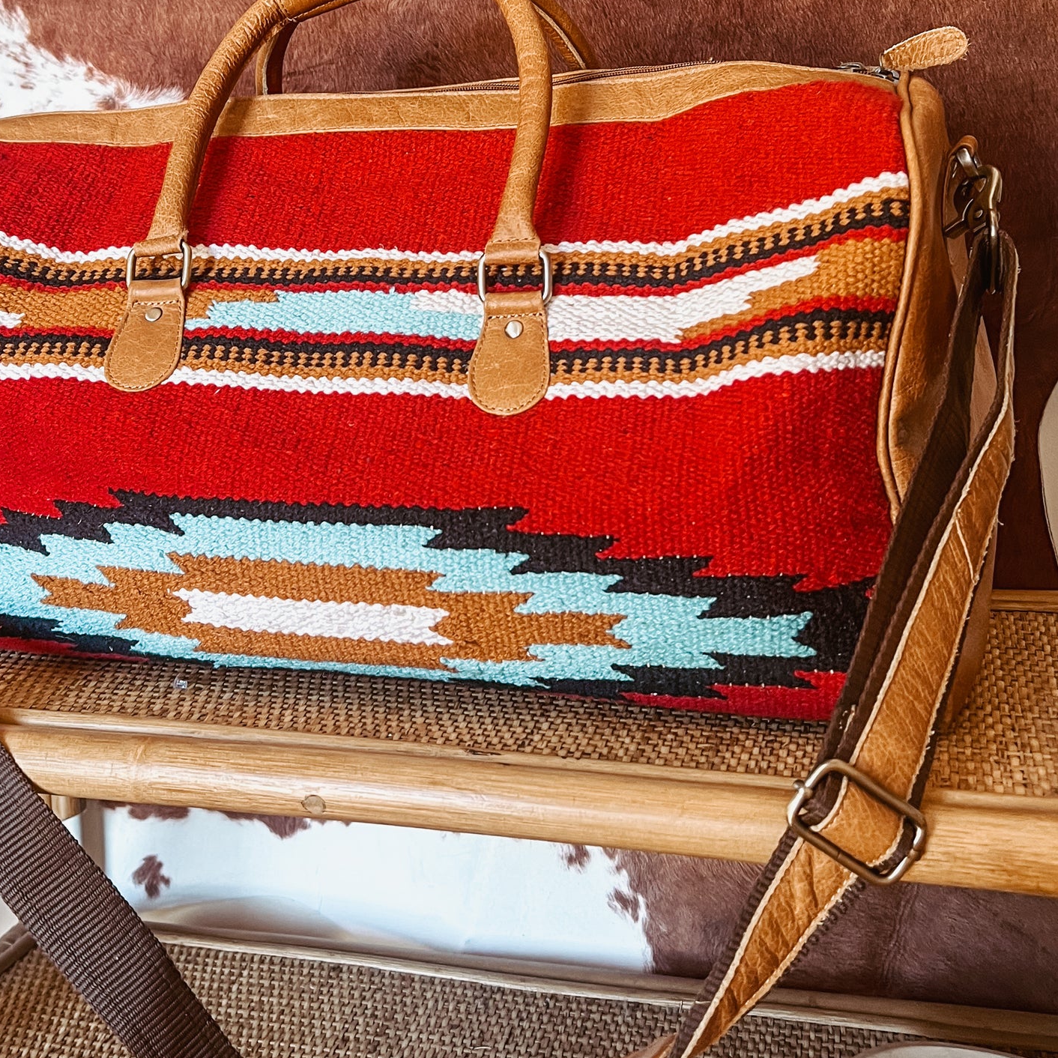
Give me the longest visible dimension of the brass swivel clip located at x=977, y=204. 2.9 inches
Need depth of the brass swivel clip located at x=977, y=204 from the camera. 29.7 inches
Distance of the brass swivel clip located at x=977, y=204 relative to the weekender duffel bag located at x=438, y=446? 10.7 inches
